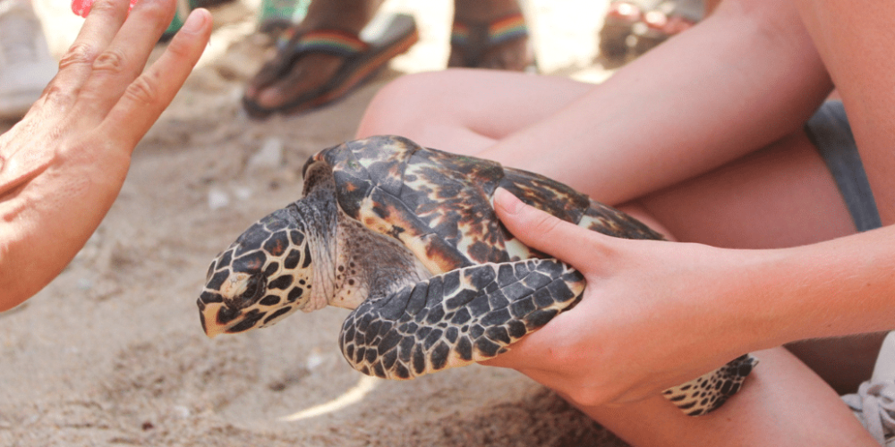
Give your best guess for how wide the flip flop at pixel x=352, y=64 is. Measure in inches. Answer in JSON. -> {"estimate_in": 3.4}
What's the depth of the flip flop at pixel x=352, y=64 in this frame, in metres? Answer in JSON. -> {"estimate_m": 1.147}
